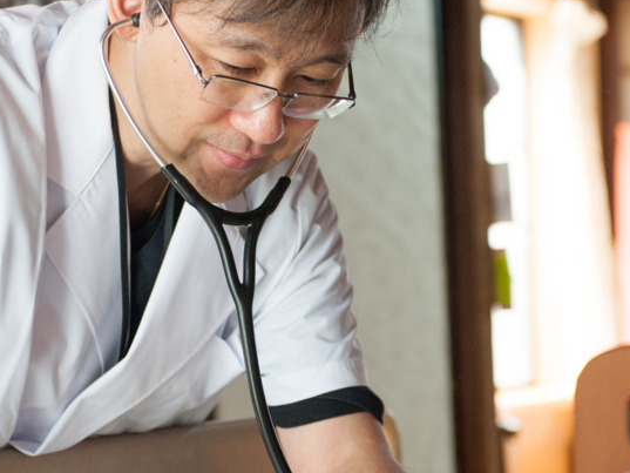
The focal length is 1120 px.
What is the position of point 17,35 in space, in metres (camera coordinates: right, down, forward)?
(-0.28, -0.19, 1.03)

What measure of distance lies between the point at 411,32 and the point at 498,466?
1.13 m

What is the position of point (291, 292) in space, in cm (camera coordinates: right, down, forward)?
(-2, 6, 116)

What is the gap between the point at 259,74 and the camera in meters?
0.91

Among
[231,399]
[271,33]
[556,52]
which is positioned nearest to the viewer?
[271,33]

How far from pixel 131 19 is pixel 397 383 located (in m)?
1.98

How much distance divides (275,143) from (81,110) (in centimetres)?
20

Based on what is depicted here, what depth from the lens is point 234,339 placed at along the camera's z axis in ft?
3.87

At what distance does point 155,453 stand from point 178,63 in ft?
1.35

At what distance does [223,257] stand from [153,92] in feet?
0.51

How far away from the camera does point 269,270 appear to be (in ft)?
3.77

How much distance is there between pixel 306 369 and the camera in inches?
44.5

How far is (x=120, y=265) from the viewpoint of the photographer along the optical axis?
1.07 m

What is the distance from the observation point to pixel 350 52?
954 millimetres

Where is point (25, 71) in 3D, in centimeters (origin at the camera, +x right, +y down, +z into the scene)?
(-26, -15, 100)

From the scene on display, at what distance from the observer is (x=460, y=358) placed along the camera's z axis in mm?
2867

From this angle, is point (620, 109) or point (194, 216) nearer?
point (194, 216)

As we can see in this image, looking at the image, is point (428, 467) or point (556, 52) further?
point (556, 52)

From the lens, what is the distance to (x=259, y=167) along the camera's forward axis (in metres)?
0.99

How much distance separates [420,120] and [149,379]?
1.83 metres

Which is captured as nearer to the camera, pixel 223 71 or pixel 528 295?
pixel 223 71

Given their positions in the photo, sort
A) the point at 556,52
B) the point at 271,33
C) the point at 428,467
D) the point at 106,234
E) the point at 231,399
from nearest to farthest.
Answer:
the point at 271,33 < the point at 106,234 < the point at 231,399 < the point at 428,467 < the point at 556,52

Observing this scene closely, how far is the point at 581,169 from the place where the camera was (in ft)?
12.0
